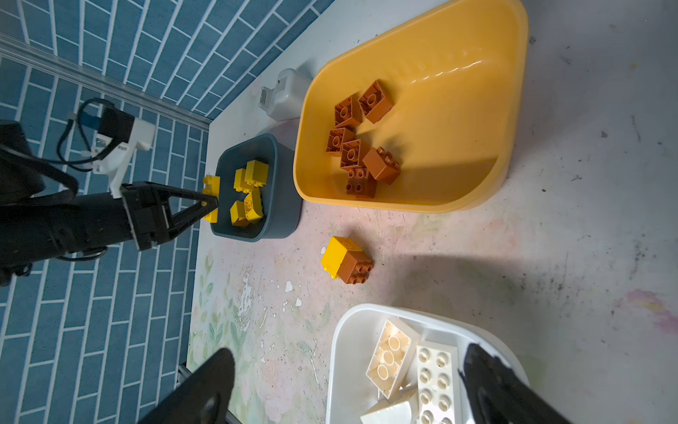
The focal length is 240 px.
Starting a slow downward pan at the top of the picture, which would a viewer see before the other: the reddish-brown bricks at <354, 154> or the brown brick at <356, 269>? The reddish-brown bricks
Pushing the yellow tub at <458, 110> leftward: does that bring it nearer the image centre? Yes
